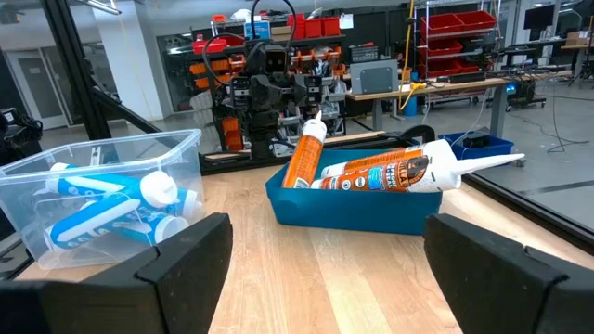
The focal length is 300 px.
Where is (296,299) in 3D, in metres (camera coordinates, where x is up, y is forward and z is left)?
(-0.139, 0.322, 0.002)

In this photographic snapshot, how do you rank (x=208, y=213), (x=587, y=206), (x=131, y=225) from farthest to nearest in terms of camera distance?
(x=587, y=206)
(x=208, y=213)
(x=131, y=225)

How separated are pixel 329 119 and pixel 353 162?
6.364 ft

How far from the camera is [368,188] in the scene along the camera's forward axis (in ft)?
1.356

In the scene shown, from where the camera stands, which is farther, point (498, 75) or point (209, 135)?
point (209, 135)

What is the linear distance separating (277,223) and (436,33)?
402.5 centimetres

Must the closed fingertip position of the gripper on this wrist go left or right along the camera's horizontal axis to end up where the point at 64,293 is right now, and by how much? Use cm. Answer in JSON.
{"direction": "left", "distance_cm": 4.1}

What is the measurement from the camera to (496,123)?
2.801 m

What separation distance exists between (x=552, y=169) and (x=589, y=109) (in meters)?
2.257

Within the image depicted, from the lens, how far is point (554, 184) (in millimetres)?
2164

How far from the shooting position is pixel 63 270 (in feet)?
1.397

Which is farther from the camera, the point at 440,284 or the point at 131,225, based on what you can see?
the point at 131,225

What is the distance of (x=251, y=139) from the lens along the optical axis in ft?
2.400

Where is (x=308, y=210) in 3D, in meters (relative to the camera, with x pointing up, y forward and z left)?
(-0.059, 0.443, -0.016)

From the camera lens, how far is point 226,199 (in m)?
0.585

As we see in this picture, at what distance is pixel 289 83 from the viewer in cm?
58.0

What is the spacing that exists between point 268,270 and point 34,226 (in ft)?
1.060

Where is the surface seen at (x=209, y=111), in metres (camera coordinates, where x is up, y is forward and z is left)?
(0.552, 2.832, 0.841)

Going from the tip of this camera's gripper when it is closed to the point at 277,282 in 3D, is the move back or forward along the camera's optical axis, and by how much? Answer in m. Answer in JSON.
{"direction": "forward", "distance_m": 0.241}

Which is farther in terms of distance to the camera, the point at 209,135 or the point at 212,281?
the point at 209,135

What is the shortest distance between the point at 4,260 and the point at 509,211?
2.515ft

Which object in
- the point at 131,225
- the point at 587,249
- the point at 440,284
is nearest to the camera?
the point at 440,284

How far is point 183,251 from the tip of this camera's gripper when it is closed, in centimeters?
5.4

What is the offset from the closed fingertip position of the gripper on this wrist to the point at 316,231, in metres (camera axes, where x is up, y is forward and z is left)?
(-0.072, 0.332, -0.016)

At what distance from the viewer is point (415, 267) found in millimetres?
343

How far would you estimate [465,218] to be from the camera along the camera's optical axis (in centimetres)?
42.3

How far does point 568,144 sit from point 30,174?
380.8 centimetres
